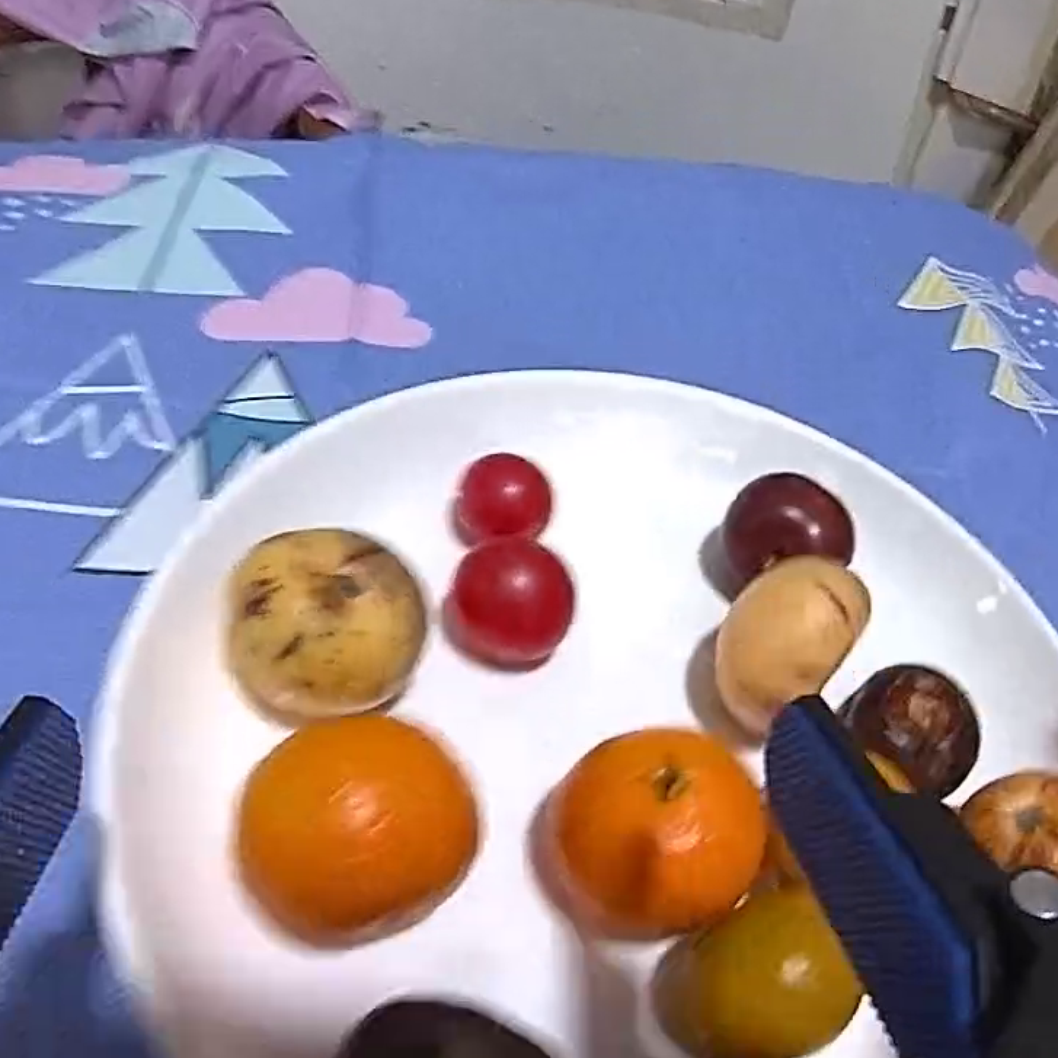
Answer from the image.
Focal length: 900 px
From this photo, how wide is the red tomato at pixel (510,607)? ~0.030 m.
Let me know the depth of the purple cloth at pixel (195,48). ~0.841 m.
Which one is deeper in the image, the red tomato at pixel (510,607) or the white plate? The white plate.
